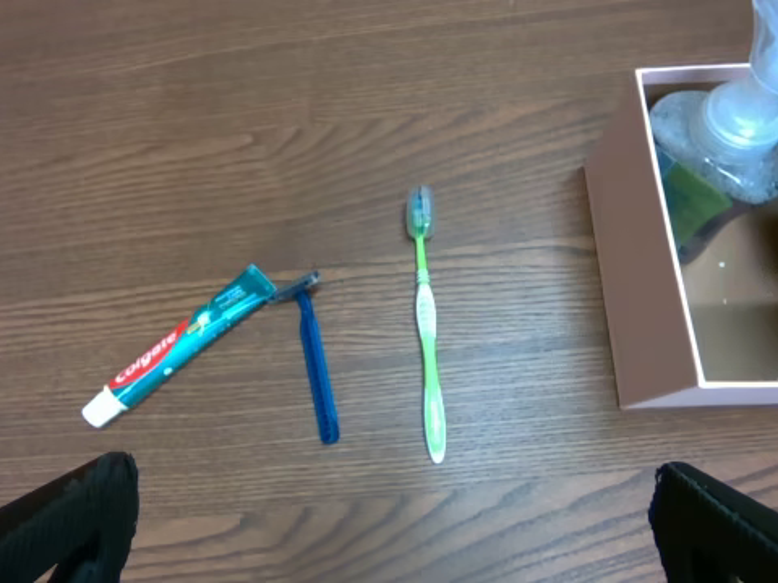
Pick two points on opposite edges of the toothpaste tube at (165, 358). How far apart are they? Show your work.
True size ≈ 14.9 cm
Edge pixels: (88, 422), (266, 277)
Size in the image = √((266 - 88)² + (422 - 277)²) = 230 px
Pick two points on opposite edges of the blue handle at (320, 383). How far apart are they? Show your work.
True size ≈ 10.5 cm
Edge pixels: (302, 292), (332, 443)
Size in the image = √((332 - 302)² + (443 - 292)²) = 154 px
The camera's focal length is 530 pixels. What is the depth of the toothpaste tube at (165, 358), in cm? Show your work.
Distance from the camera = focal length · true size / size in the image = 530 · 14.9 / 230 = 34.3 cm
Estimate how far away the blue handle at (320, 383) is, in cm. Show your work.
Distance from the camera = focal length · true size / size in the image = 530 · 10.5 / 154 = 36.1 cm
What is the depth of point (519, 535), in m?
0.321
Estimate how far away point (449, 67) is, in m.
0.435
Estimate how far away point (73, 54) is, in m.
0.456
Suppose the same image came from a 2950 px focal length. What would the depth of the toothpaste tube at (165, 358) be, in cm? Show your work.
Distance from the camera = focal length · true size / size in the image = 2950 · 14.9 / 230 = 191.1 cm
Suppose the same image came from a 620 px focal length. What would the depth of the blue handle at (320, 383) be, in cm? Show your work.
Distance from the camera = focal length · true size / size in the image = 620 · 10.5 / 154 = 42.3 cm
